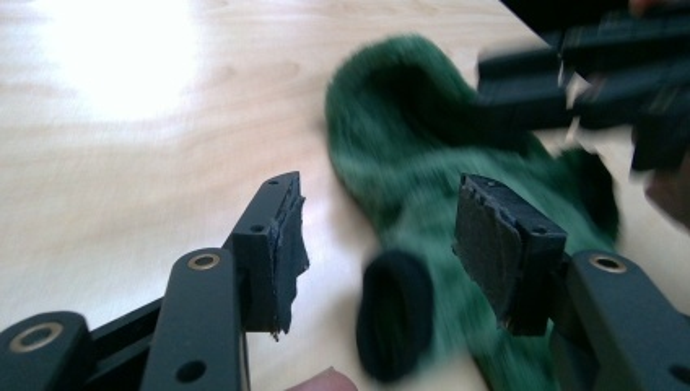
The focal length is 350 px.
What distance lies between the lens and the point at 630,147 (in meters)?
0.365

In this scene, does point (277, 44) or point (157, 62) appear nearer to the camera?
point (157, 62)

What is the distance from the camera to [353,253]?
158mm

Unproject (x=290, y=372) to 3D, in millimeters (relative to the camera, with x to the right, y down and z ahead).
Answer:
(-19, 60, 120)

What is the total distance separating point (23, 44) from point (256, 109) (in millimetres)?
99

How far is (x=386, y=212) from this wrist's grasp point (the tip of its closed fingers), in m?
0.054

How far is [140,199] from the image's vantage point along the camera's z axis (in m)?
0.133

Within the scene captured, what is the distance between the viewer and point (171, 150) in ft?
0.493

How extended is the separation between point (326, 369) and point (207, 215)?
0.241 feet

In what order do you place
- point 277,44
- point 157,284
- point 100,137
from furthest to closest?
point 277,44, point 100,137, point 157,284

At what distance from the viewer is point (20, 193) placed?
0.119m

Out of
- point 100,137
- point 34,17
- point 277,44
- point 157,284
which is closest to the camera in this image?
point 157,284

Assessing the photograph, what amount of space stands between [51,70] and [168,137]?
0.055 m

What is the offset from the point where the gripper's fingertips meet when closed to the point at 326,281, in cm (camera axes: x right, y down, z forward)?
(-1.8, 3.3, 3.3)

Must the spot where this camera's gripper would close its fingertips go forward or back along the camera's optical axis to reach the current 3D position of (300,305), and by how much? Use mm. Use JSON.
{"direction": "forward", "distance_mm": 23}

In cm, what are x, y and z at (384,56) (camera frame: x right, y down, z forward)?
(2.1, -7.4, 18.7)

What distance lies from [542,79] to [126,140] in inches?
8.01

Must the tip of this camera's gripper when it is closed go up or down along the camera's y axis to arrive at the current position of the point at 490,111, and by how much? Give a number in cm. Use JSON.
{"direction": "up", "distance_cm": 3.9}

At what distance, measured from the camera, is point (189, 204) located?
0.459 feet

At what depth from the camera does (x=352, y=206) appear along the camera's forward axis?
0.565 feet

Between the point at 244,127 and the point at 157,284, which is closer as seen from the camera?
the point at 157,284

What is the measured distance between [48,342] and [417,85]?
18.6 centimetres

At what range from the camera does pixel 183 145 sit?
154mm

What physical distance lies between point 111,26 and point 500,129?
0.196m

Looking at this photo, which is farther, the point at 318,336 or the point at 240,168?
the point at 240,168

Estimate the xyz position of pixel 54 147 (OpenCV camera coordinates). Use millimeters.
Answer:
(-109, -18, 132)

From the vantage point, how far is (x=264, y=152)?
17.0 centimetres
